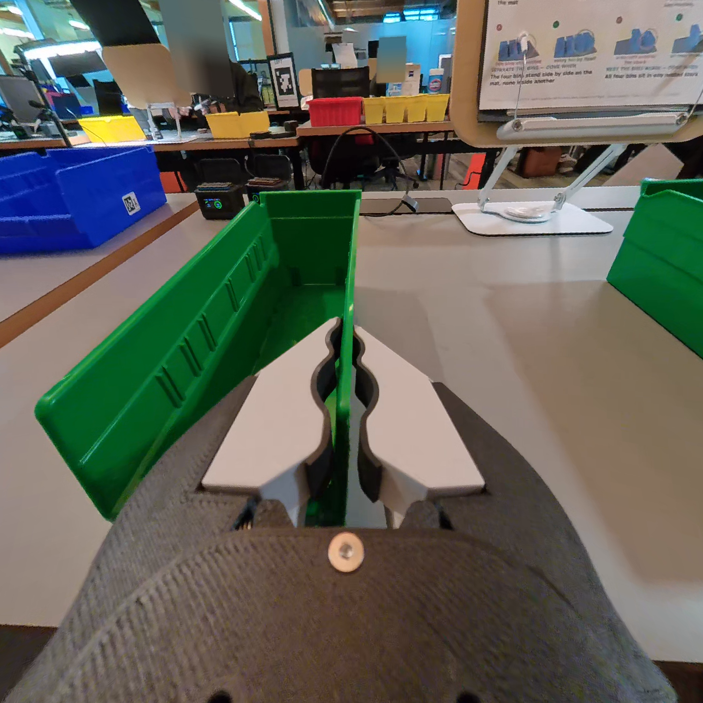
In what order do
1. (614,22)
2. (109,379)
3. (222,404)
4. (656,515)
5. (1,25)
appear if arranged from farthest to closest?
1. (1,25)
2. (614,22)
3. (656,515)
4. (109,379)
5. (222,404)

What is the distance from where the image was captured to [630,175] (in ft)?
6.898

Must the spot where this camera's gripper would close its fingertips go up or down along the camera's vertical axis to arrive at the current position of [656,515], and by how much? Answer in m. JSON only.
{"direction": "down", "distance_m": 0.104}

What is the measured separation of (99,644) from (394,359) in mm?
90

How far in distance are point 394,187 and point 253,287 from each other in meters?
3.624

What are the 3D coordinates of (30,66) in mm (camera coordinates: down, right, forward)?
(-1288, -1454, 1335)

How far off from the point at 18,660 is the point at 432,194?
793 millimetres

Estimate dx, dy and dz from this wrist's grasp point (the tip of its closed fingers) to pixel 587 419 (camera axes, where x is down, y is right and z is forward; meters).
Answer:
(0.062, 0.166, 0.055)

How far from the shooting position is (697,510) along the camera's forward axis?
16.1 cm

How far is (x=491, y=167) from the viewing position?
72.80 inches

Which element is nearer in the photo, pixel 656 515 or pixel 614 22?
pixel 656 515

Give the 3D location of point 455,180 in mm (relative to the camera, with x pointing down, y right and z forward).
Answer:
(-2088, 1266, 3598)

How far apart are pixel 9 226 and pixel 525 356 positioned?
0.674 metres

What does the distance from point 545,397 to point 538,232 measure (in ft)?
1.160

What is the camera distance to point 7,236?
0.425 m

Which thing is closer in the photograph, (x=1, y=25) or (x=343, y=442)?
(x=343, y=442)

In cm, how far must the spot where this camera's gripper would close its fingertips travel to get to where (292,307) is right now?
18.0

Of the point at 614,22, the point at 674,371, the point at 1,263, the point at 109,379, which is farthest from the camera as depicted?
the point at 1,263

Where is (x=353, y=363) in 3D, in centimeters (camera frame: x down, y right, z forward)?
(0.5, 0.1, 12.6)

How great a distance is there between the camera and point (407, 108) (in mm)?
1467

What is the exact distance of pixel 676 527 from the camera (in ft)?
0.513

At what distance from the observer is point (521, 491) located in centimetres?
6.4

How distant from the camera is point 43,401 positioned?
0.101 meters

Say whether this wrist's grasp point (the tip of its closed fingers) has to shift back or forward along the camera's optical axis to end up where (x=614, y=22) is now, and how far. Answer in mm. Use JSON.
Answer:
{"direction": "forward", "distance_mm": 184}

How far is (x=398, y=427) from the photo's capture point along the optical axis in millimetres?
79

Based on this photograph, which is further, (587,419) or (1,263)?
(1,263)

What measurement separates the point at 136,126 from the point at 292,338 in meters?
2.155
